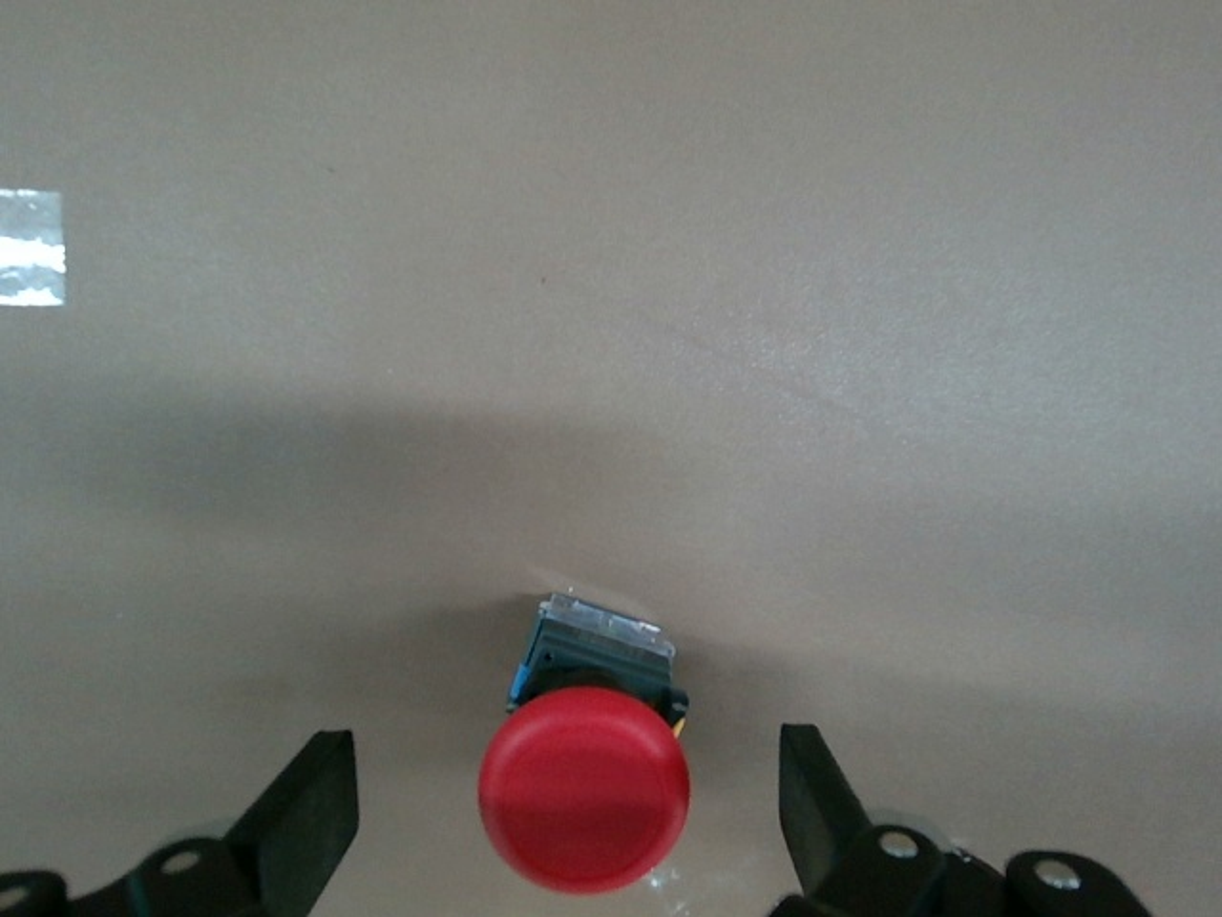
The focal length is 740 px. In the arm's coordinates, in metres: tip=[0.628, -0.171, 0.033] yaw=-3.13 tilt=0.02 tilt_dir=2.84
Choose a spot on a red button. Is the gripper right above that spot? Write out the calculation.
Red button: pixel (583, 774)
Going straight down, the gripper lands at: (570, 746)
Gap right in the image ≈ 0.004 m
Gap up in the image ≈ 0.010 m, after correcting for the viewing angle (in raw pixels, the point is below the landing spot)
Image right, in the arm's axes = (cos(yaw), sin(yaw)) = (cos(-3.13), sin(-3.13)) = (-1.000, -0.012)
Image up, in the arm's axes = (-sin(yaw), cos(yaw)) = (0.012, -1.000)
Move = gap right × image right + gap up × image up = 0.004 × (-1.000, -0.012) + 0.010 × (0.012, -1.000) = (-0.004, -0.010) m
Goal = tip + move = (0.628, -0.171) + (-0.004, -0.010) = (0.624, -0.181) m
Distance to move = √((-0.004)² + (-0.010)²) = 0.011 m
Lined up (within 0.02 m)? 0.011 < 0.02, so yes
